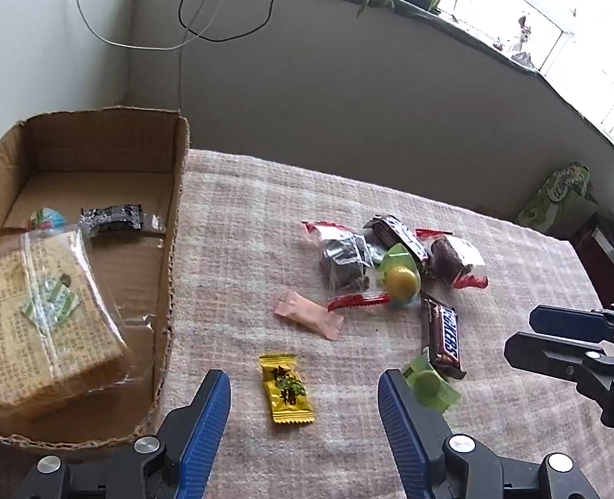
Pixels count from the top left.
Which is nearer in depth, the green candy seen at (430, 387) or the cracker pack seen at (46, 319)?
cracker pack
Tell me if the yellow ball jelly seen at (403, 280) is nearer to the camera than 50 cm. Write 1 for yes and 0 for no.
1
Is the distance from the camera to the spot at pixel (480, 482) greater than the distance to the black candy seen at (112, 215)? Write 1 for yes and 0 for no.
0
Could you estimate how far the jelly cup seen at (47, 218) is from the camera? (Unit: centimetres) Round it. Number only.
21
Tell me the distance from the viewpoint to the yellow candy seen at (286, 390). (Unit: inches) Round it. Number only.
8
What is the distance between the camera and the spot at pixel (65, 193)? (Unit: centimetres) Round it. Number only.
25
